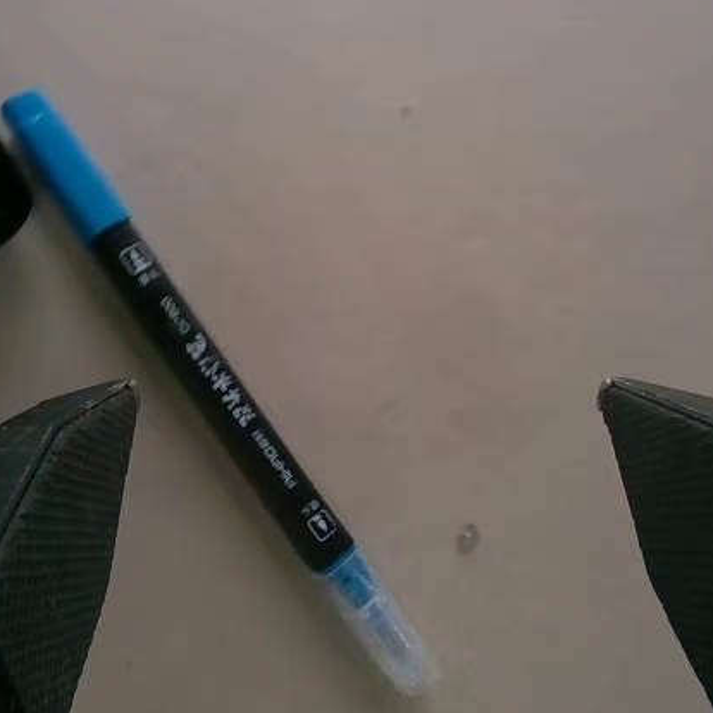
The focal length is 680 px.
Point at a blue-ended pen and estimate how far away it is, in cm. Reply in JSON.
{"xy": [295, 502], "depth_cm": 14.8}
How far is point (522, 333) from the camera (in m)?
0.171
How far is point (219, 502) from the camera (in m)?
0.155
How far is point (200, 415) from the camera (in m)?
0.159
